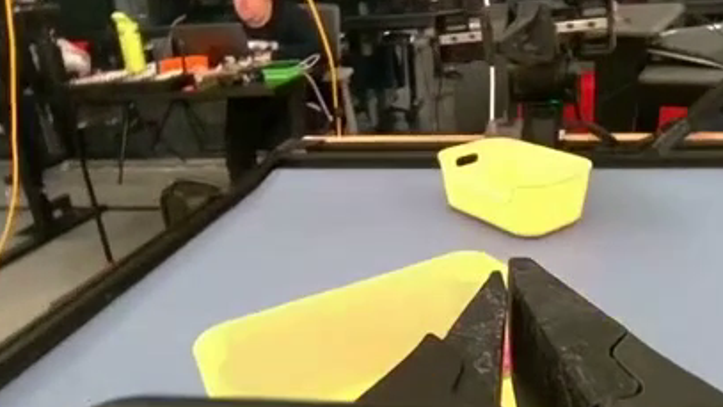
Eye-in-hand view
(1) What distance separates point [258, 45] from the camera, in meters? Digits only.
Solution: 2.497
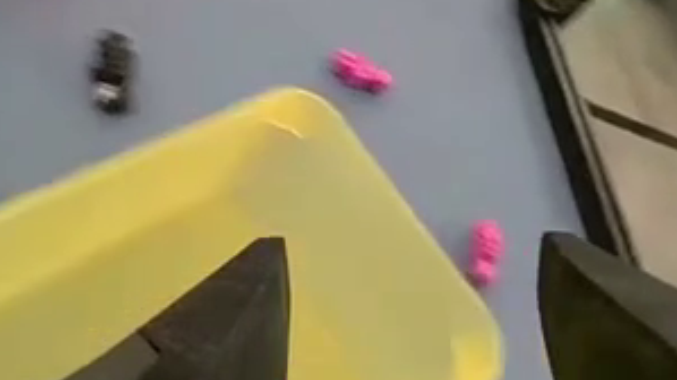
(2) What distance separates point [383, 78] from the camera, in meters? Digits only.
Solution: 0.400
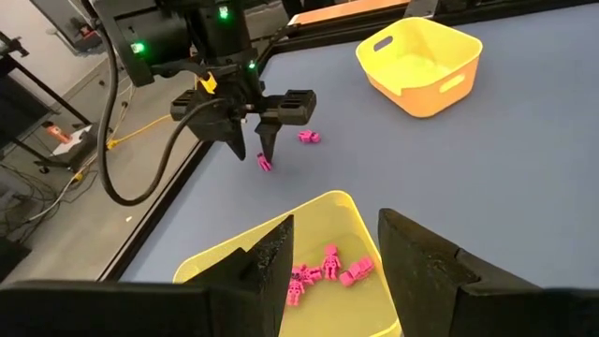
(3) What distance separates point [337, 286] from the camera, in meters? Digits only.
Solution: 0.286
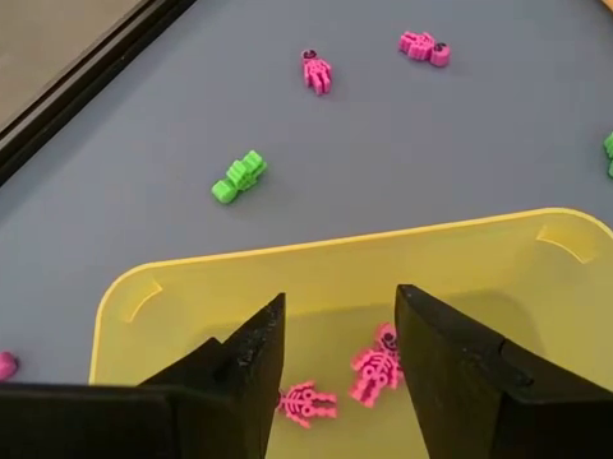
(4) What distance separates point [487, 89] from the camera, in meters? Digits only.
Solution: 0.263
